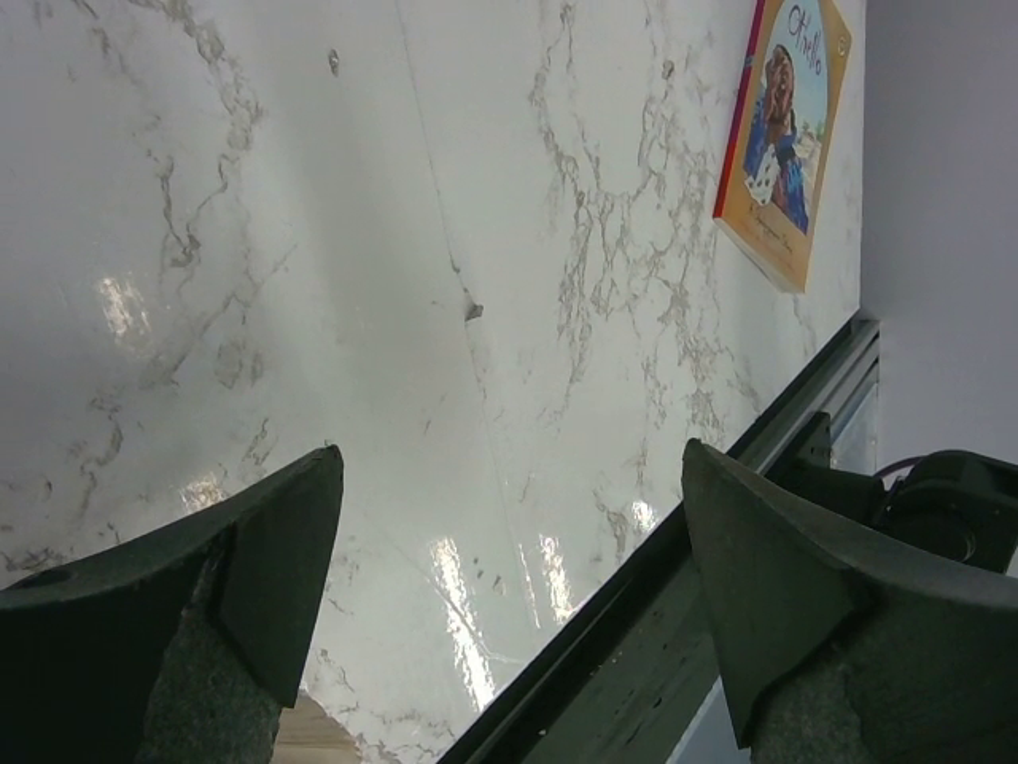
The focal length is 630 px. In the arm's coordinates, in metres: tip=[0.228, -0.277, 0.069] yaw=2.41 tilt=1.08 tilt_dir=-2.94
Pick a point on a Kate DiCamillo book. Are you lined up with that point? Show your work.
Kate DiCamillo book: at (800, 40)
Where the gripper would land if lowered vertically: (363, 433)
Offset right in the picture ~ 0.328 m
Offset up in the picture ~ 0.215 m
Picture right, in the arm's axes = (cos(yaw), sin(yaw)) = (cos(2.41), sin(2.41)) = (-0.744, 0.668)
Picture up, in the arm's axes = (-sin(yaw), cos(yaw)) = (-0.668, -0.744)
Move = offset right * picture right + offset up * picture up = 0.328 * (-0.744, 0.668) + 0.215 * (-0.668, -0.744) = (-0.388, 0.059) m
Target = tip + move = (0.228, -0.277) + (-0.388, 0.059) = (-0.160, -0.218) m
Length of the move = sqrt((-0.388)**2 + 0.059**2) = 0.392 m
Lined up (within 0.02 m)? 0.392 >= 0.02, so no
